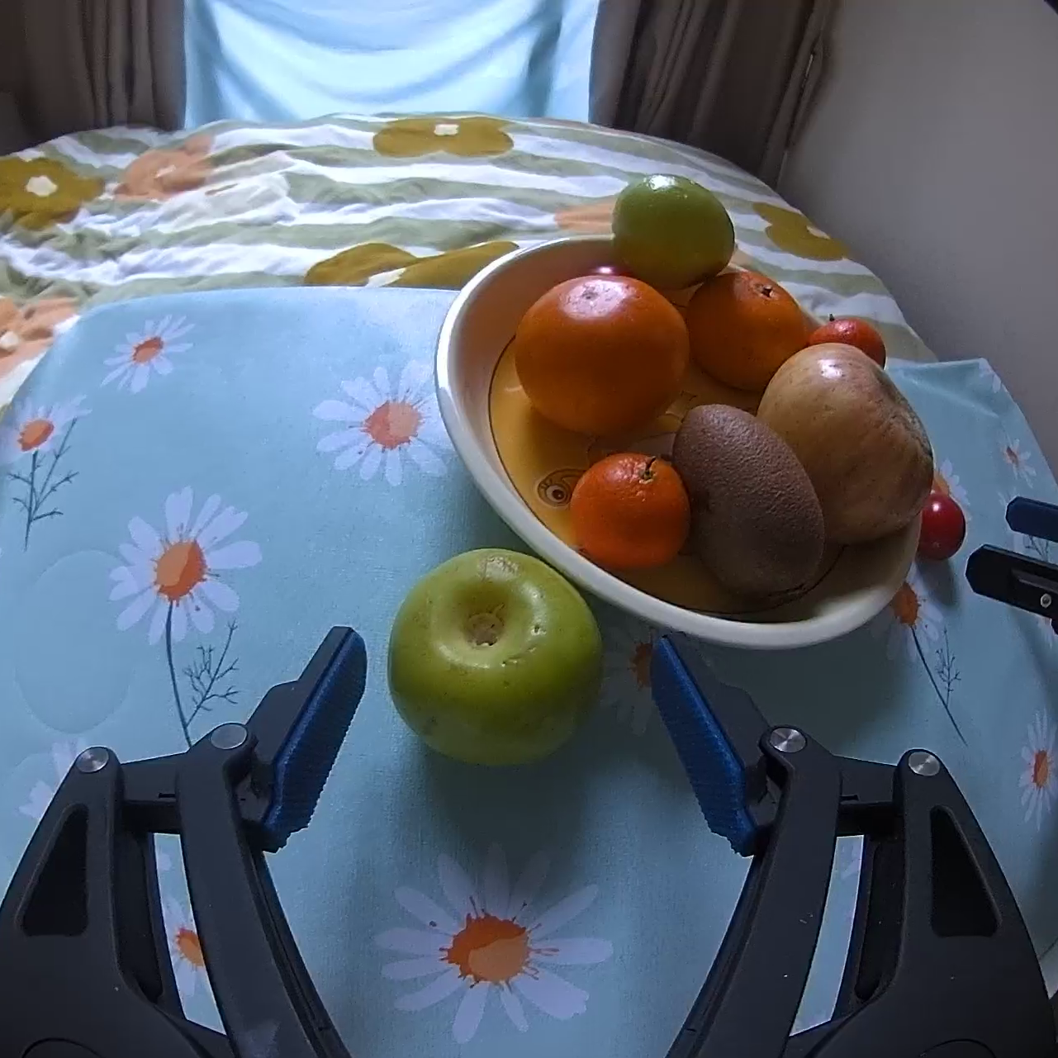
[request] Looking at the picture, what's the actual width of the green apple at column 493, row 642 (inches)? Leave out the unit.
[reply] 1.8
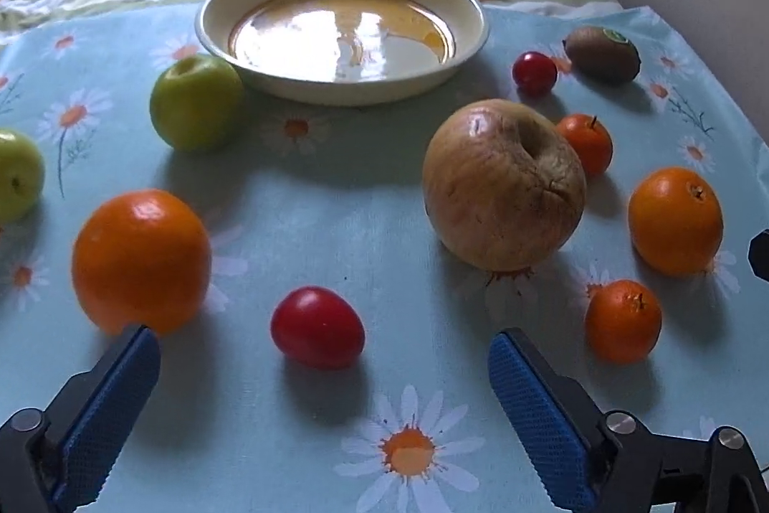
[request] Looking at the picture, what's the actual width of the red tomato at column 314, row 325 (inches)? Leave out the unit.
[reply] 1.4
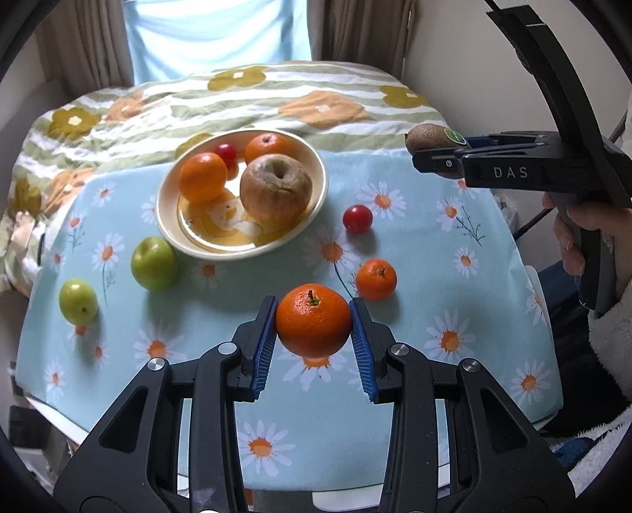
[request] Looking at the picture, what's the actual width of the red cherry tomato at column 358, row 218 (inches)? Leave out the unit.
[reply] 1.2
